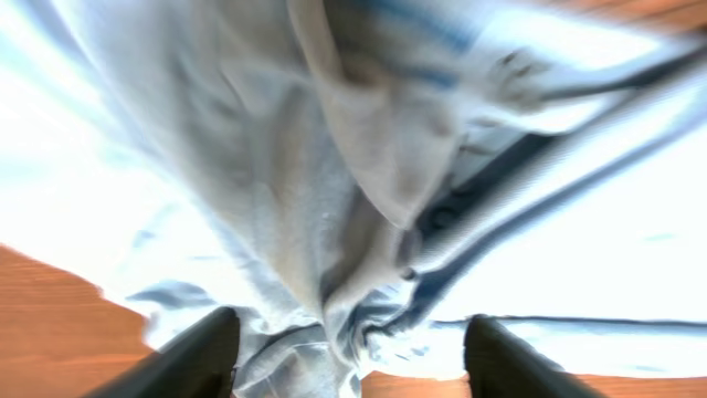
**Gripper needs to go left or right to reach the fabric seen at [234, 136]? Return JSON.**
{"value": "left"}

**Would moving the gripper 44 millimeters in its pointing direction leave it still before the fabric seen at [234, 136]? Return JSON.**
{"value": true}

